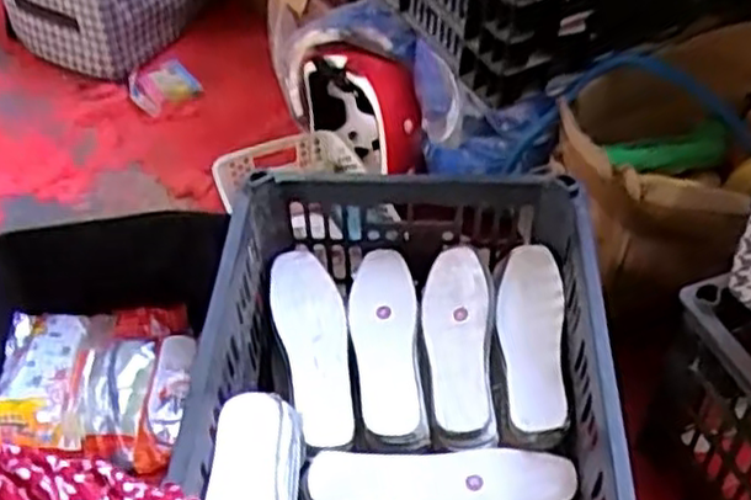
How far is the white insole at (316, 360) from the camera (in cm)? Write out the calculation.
Endpoints: (293, 250), (341, 447)
Real size ≈ 20.0 cm
Size in the image = √((341 − 293)² + (447 − 250)²) = 203 px
Focal length ≈ 850 px
Distance = focal length × real size ÷ size in the image = 850 × 20.0 ÷ 203 = 83.7 cm
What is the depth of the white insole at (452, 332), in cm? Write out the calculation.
Endpoints: (454, 246), (458, 444)
Real size ≈ 19.4 cm
Size in the image = √((458 − 454)² + (444 − 246)²) = 198 px
Distance = focal length × real size ÷ size in the image = 850 × 19.4 ÷ 198 = 83.3 cm
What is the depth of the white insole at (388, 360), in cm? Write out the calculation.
Endpoints: (378, 249), (393, 445)
Real size ≈ 19.4 cm
Size in the image = √((393 − 378)² + (445 − 249)²) = 197 px
Distance = focal length × real size ÷ size in the image = 850 × 19.4 ÷ 197 = 83.7 cm
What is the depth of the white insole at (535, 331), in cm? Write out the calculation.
Endpoints: (528, 243), (533, 441)
Real size ≈ 19.3 cm
Size in the image = √((533 − 528)² + (441 − 243)²) = 198 px
Distance = focal length × real size ÷ size in the image = 850 × 19.3 ÷ 198 = 82.9 cm
